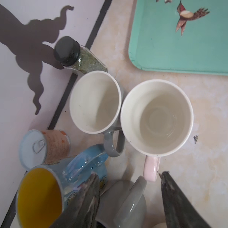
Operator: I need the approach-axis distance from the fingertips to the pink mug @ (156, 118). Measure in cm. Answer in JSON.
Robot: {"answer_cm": 14.6}
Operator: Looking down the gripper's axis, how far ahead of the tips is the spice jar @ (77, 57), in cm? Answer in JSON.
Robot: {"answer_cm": 15.7}
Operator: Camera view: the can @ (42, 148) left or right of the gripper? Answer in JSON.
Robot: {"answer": "left"}
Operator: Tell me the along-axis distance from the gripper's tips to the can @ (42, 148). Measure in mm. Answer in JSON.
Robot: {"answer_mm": 129}
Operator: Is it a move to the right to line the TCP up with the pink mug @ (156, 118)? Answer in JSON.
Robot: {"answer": true}
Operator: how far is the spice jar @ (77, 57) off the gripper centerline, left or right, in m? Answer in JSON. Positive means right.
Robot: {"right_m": -0.078}
